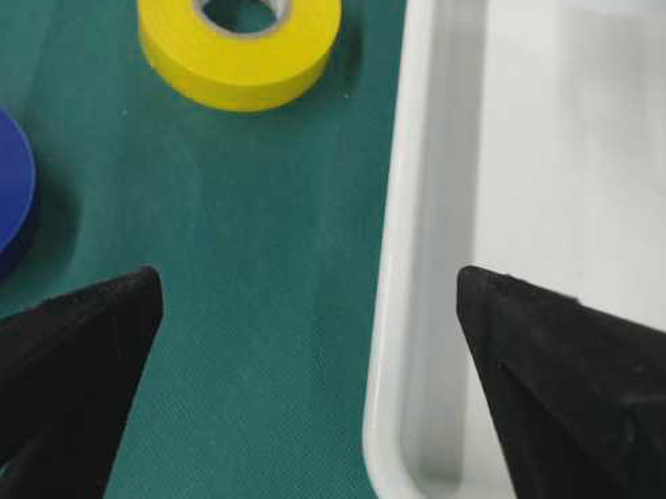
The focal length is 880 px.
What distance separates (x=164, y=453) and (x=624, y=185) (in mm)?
199

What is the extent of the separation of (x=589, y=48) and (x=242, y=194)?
0.525 ft

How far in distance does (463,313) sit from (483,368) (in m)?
0.014

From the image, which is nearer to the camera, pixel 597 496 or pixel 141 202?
pixel 597 496

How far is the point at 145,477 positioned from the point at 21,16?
175 millimetres

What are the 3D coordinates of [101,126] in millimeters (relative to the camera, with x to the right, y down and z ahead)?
(-82, -43, 311)

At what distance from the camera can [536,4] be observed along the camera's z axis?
14.49 inches

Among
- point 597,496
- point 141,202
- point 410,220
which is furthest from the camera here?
point 141,202

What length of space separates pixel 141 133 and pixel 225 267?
0.059 meters

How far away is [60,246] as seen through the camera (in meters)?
0.291

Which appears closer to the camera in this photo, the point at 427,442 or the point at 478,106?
the point at 427,442

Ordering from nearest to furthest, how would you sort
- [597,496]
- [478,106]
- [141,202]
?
[597,496] < [141,202] < [478,106]

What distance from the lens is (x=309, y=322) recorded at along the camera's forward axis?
29.6cm

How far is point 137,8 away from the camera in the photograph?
315 millimetres

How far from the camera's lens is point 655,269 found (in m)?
0.328

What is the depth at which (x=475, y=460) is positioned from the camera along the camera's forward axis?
0.287 metres

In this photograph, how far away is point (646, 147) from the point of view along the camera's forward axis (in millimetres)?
350

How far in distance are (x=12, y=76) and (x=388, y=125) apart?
0.450ft

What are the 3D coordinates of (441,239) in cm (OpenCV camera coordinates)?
(3.9, -0.4, 31.6)

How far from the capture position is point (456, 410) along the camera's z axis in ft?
0.960

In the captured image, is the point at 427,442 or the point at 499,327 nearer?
the point at 499,327

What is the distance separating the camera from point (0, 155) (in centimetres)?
28.0

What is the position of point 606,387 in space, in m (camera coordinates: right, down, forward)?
(0.029, 0.015, 0.093)
